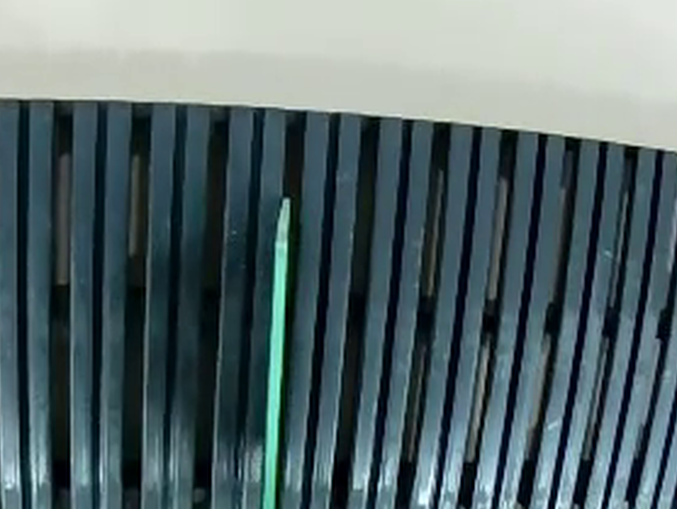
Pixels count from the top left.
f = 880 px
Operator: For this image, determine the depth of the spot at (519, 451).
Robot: 204 millimeters from the camera.
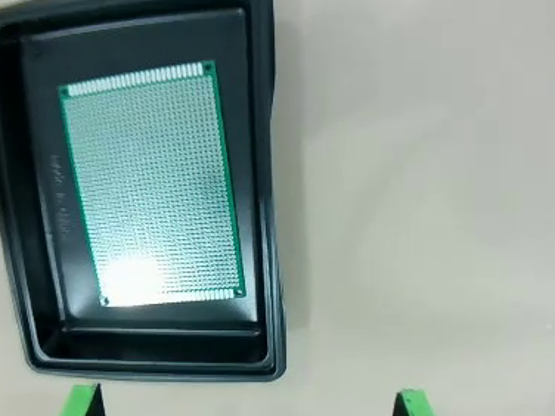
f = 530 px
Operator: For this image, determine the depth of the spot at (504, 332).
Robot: 271 millimeters from the camera.
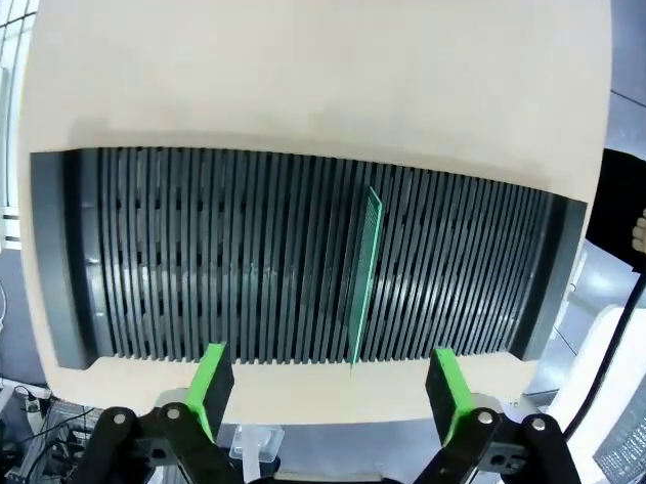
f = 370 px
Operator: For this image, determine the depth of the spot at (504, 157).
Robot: 315 millimeters from the camera.
